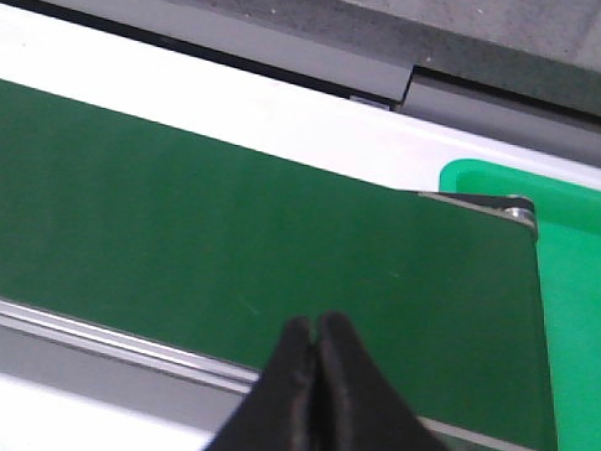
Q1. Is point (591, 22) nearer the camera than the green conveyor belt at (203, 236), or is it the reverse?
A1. green conveyor belt at (203, 236)

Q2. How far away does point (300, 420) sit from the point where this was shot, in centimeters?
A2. 7.9

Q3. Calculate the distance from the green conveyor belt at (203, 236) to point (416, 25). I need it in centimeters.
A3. 27.2

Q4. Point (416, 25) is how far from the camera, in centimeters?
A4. 48.6

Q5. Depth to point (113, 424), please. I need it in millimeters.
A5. 320

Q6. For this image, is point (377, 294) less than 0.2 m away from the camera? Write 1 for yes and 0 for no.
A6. 0

